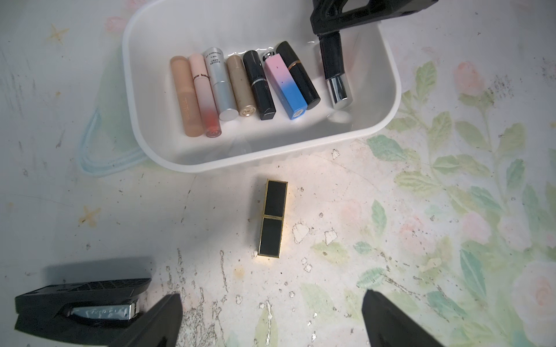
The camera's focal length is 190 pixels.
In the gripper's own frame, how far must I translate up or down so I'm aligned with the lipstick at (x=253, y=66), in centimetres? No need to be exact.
You'd move 10 cm up.
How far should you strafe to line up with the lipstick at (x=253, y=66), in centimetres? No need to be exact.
Roughly 2 cm left.
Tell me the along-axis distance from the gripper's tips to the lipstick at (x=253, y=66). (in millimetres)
The lipstick at (x=253, y=66) is 199 mm ahead.
